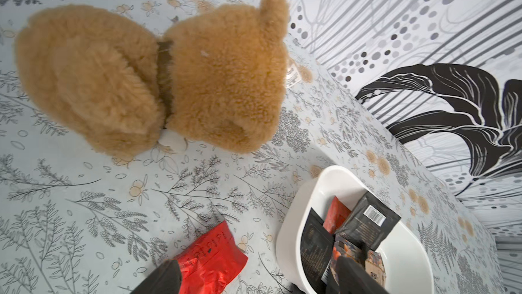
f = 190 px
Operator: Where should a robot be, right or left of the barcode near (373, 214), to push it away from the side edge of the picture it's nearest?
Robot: Right
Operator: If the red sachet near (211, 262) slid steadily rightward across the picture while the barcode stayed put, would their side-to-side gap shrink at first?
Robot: Yes
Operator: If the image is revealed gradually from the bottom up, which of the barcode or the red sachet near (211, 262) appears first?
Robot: The red sachet
